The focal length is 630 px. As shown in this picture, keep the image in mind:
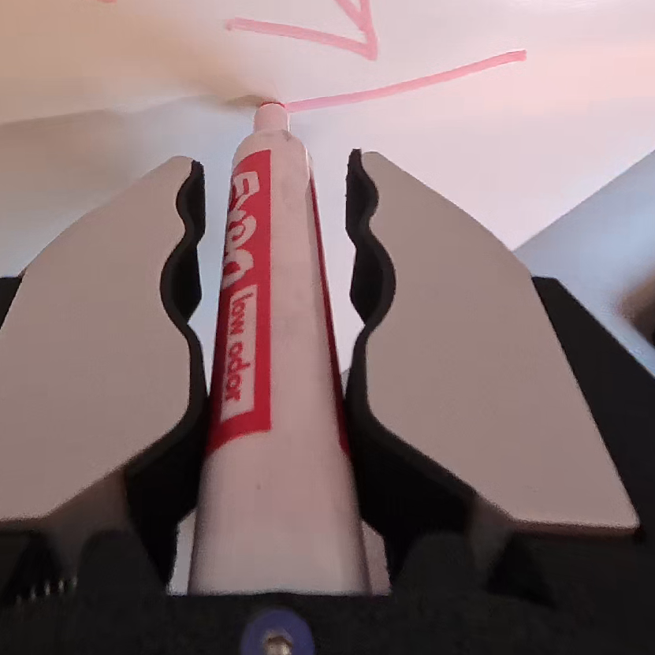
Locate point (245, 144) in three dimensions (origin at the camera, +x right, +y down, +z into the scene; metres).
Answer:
(-0.017, -0.038, 0.122)

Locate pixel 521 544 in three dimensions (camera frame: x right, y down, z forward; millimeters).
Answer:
(18, 20, 69)

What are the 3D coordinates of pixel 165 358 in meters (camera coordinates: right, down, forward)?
(-0.021, 0.003, 0.081)

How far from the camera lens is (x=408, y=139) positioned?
0.532 ft

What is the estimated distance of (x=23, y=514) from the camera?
0.215 feet

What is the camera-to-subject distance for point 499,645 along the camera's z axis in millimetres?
57

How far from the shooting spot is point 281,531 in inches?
2.66

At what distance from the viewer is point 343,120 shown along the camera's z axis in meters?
0.157

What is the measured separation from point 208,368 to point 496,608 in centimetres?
13.8

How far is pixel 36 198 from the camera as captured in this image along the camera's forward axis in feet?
0.510

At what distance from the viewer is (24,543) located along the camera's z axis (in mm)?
64

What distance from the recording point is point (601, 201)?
7.16 inches

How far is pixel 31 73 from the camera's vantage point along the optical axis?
13.8cm
